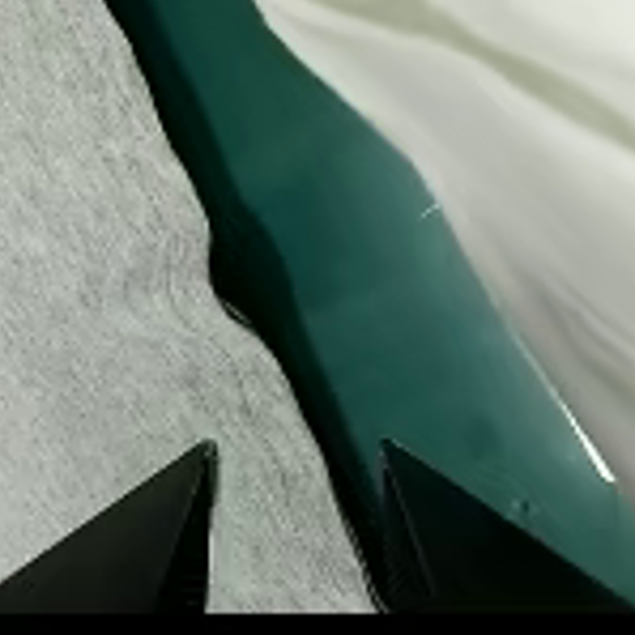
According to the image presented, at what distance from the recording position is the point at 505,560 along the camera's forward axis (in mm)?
120

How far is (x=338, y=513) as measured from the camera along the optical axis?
0.261 m

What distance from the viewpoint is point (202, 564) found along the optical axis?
0.501 ft

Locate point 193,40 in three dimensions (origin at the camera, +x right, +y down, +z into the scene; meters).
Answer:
(-0.029, -0.065, 0.228)

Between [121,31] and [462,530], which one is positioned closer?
[462,530]

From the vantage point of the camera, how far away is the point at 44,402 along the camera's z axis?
11.71 inches

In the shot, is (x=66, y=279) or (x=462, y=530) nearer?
(x=462, y=530)

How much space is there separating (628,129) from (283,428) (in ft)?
0.383

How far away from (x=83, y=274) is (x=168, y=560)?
0.493 feet

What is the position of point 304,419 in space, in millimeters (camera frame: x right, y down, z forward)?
(-3, 27, 254)

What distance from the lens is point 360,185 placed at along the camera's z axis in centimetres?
22.3

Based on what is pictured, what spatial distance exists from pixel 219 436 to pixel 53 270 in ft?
0.218

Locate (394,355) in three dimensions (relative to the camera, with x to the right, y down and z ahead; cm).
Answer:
(1.8, 0.9, 23.7)

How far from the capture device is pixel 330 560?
0.268 m

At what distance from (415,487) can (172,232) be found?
4.83 inches

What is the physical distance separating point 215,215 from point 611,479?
11.2 cm

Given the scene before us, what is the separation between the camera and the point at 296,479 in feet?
0.858

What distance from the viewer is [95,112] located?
24.4 centimetres

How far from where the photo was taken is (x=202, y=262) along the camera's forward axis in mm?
245
